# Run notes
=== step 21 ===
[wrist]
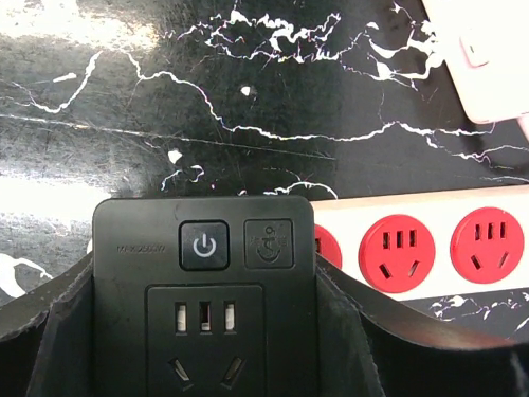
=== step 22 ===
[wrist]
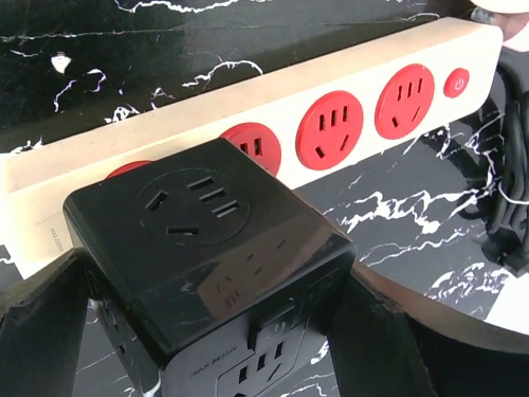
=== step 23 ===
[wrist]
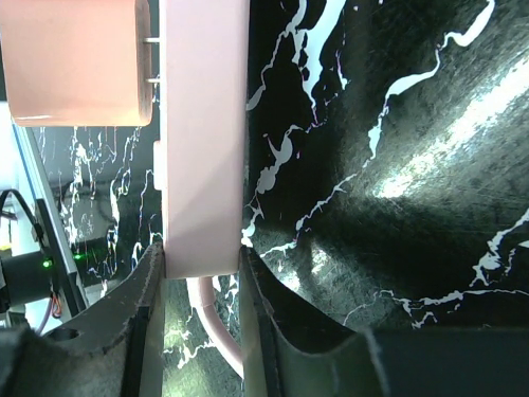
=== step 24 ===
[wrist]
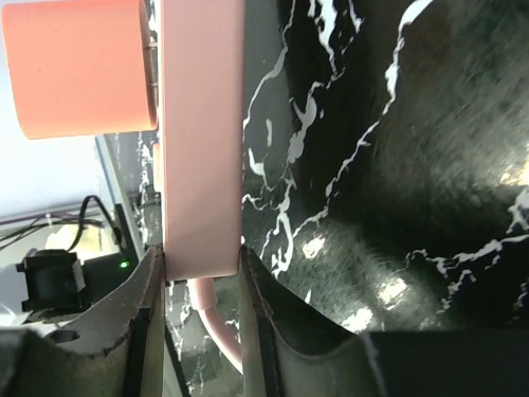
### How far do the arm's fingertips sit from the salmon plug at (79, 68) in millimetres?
75

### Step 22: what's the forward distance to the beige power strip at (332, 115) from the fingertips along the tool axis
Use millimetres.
62

